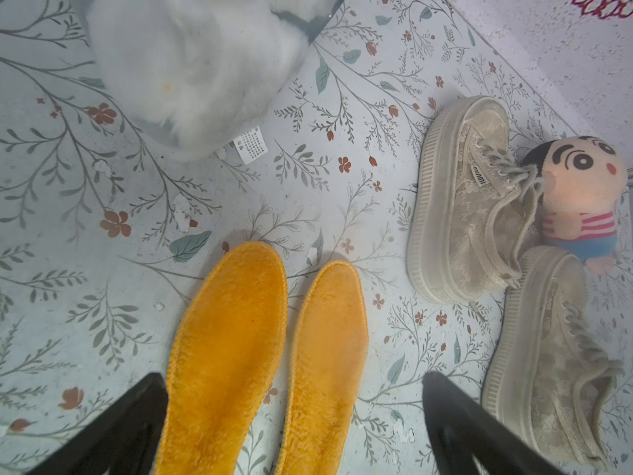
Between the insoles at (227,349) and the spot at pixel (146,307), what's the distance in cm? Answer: Roughly 6.1 centimetres
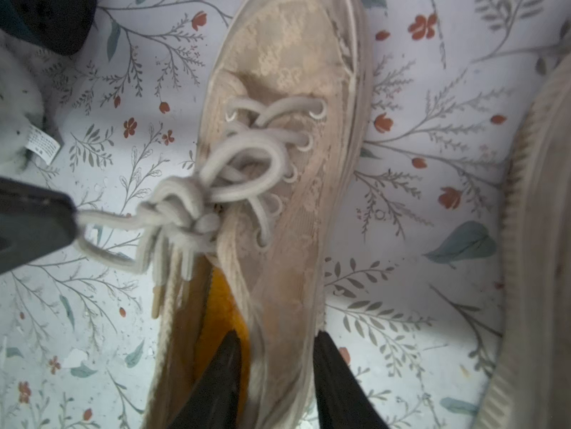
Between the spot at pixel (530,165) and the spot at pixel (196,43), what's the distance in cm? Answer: Roughly 23.5 centimetres
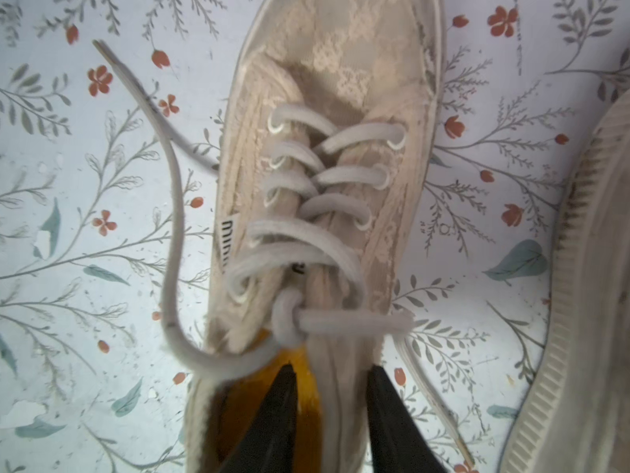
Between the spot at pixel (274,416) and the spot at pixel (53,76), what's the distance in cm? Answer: Roughly 22.3 centimetres
